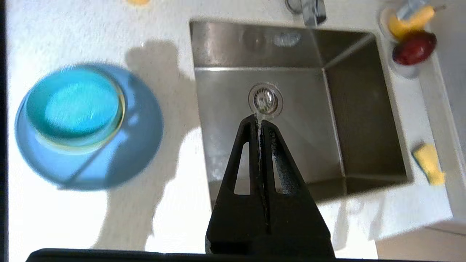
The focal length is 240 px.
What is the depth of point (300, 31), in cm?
59.1
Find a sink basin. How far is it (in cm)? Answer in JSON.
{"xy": [296, 75], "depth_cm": 81.2}
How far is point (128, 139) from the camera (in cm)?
39.0
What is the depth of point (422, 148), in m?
0.59
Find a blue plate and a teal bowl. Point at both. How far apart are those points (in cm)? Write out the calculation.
Blue plate: pixel (96, 170), depth ≈ 36.8 cm
Teal bowl: pixel (75, 102), depth ≈ 35.0 cm
Difference in the image plane ≈ 10.6 cm
Depth difference = 36.8 - 35.0 = 1.8 cm
Straight-line distance = sqrt(difference in the image plane^2 + depth difference^2) = sqrt(10.6^2 + 1.8^2) = 10.8 cm
